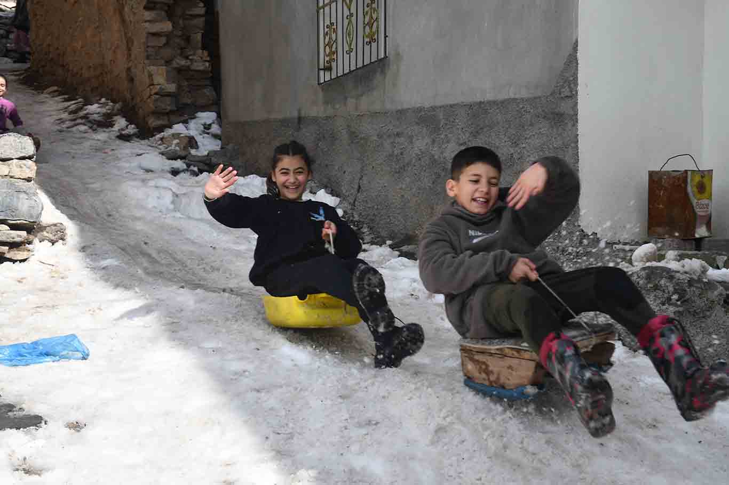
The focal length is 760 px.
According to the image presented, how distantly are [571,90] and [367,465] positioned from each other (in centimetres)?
271

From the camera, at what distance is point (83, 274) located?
453cm

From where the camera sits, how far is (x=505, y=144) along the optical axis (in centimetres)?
477

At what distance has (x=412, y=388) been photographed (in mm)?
2912

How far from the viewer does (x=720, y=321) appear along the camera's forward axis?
3.50 metres

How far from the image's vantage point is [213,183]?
346 centimetres

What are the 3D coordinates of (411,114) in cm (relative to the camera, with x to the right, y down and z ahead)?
(35, -96, 570)

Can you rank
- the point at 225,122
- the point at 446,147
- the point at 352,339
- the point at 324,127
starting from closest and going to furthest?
1. the point at 352,339
2. the point at 446,147
3. the point at 324,127
4. the point at 225,122

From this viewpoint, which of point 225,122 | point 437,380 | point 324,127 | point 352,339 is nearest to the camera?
point 437,380

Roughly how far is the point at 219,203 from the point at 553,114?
2.06 m

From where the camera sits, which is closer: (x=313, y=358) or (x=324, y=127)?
(x=313, y=358)

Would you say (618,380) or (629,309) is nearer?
(629,309)

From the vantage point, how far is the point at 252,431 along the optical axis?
256 centimetres

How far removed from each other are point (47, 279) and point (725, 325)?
12.0 ft

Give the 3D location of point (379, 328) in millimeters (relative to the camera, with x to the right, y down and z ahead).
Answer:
(63, 353, 3123)

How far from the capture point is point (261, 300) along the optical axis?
422 centimetres

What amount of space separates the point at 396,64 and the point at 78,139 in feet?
14.7

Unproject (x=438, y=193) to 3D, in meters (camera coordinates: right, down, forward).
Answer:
(0.53, -0.35, 5.45)

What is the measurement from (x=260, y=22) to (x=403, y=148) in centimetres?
300

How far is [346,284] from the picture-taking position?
3.25 meters

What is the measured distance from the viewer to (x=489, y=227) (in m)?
2.89

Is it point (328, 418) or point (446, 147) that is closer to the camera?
point (328, 418)

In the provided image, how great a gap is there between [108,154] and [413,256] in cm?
409
